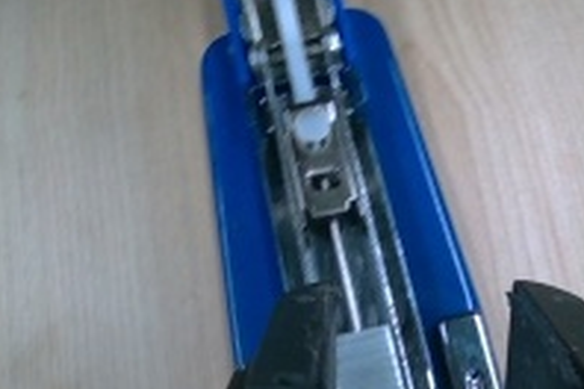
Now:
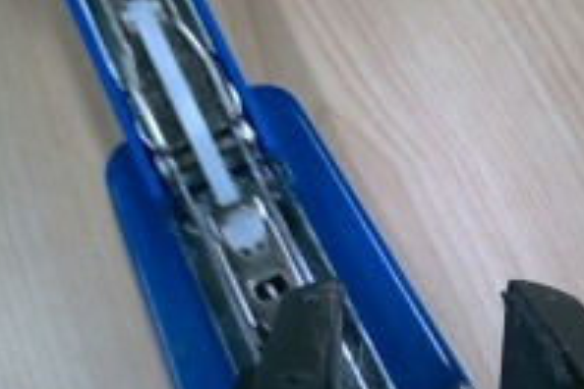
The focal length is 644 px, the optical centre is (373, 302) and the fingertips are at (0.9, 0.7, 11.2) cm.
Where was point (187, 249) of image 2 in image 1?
[260, 136]
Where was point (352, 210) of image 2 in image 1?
[413, 140]
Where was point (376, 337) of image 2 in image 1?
[408, 250]
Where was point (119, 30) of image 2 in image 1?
out of view
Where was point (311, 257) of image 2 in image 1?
[366, 167]
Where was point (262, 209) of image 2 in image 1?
[333, 113]
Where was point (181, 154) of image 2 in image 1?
[273, 53]
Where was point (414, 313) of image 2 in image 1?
[448, 243]
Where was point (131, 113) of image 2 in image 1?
[238, 8]
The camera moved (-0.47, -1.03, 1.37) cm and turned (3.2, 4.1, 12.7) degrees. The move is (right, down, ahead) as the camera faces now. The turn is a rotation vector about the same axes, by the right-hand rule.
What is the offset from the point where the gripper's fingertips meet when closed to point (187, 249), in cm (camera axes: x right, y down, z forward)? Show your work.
Same point in image 1: (260, 136)
Lens distortion: small
Without the rotation = (260, 136) rotated by (-3.2, -4.1, -12.7) degrees = (184, 205)
Parallax in y = 205 - 249 = -44 px
Pixels from centre = 205 - 302 = -97 px
Depth = (focal length * move down - pixels from centre * move ahead) / parallax = (644 * (-1.03) - (-97) * 1.37) / (-44) = (-663.32 - (-132.89)) / (-44) = -530.43 / (-44) = 12.1 cm
Right of the camera = (x - centre x) * depth / focal length = (187 - 373) * 12.1 / 644 = -3.5 cm
Down from the camera = (y - centre y) * depth / focal length = (249 - 302) * 12.1 / 644 = -1.0 cm
From the fingertips = (right, down, depth) - fingertips = (-3.5, -1.0, 12.1) - (0.9, 0.7, 11.2) = (-4.4, -1.7, 0.9) cm
Between the fingers? maybe
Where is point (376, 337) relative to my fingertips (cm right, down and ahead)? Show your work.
Same point in image 1: (408, 250)
Lens distortion: small
Without the rotation = (408, 250) rotated by (-3.2, -4.1, -12.7) degrees = (354, 285)
Parallax in y = 285 - 337 = -52 px
Pixels from centre = 285 - 302 = -17 px
Depth = (focal length * move down - pixels from centre * move ahead) / parallax = (644 * (-1.03) - (-17) * 1.37) / (-52) = (-663.32 - (-23.29)) / (-52) = -640.03 / (-52) = 12.3 cm
Right of the camera = (x - centre x) * depth / focal length = (376 - 373) * 12.3 / 644 = 0.1 cm
Down from the camera = (y - centre y) * depth / focal length = (337 - 302) * 12.3 / 644 = 0.7 cm
From the fingertips = (right, down, depth) - fingertips = (0.1, 0.7, 12.3) - (0.9, 0.7, 11.2) = (-0.8, 0.0, 1.1) cm
Between the fingers? maybe
